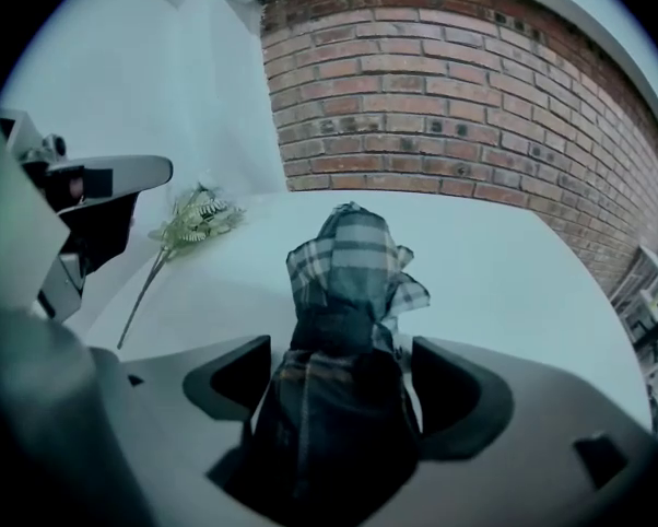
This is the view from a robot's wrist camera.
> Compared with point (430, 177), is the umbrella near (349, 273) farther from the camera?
No
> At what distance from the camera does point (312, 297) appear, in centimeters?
The depth is 10.4 centimeters.
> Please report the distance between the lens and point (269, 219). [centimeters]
Depth: 28.2 centimeters.
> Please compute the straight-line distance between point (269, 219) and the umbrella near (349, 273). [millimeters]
234 millimeters or so.
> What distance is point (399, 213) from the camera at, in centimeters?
24.2 centimeters, roughly.
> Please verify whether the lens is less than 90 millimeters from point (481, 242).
No
